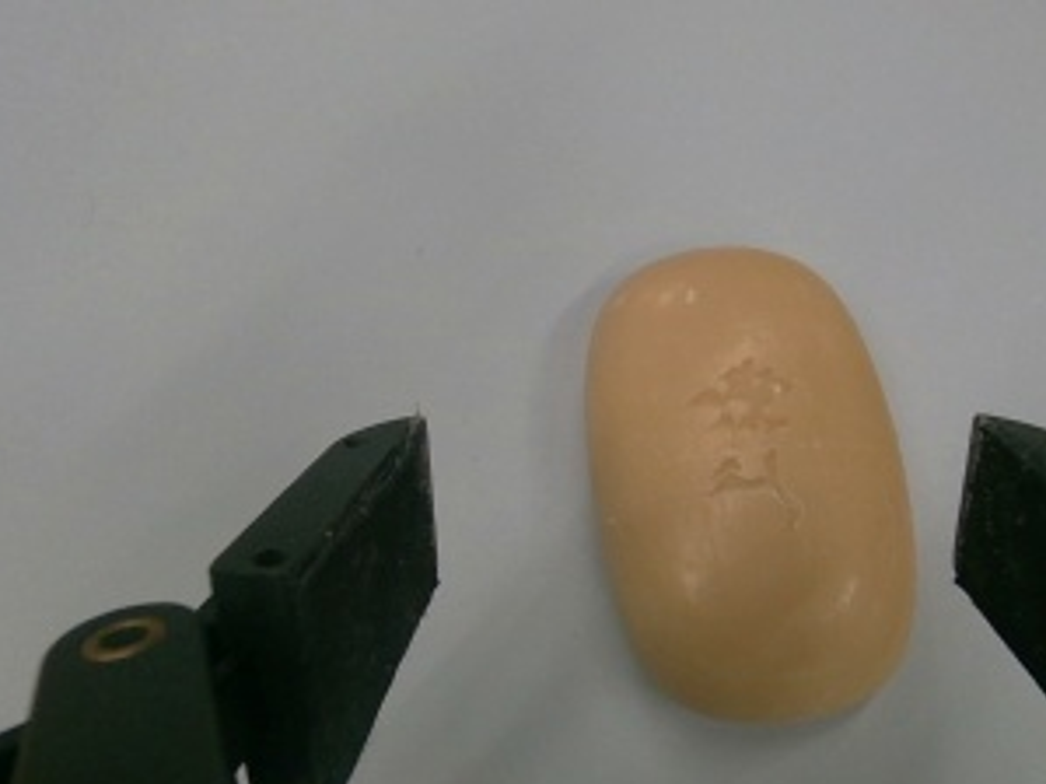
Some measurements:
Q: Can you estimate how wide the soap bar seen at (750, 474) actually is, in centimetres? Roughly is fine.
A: Maybe 6 cm.
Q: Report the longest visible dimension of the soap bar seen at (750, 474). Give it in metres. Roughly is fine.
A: Best guess, 0.09 m.
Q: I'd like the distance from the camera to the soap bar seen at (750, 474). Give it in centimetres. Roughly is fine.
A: The camera is 13 cm from the soap bar seen at (750, 474).
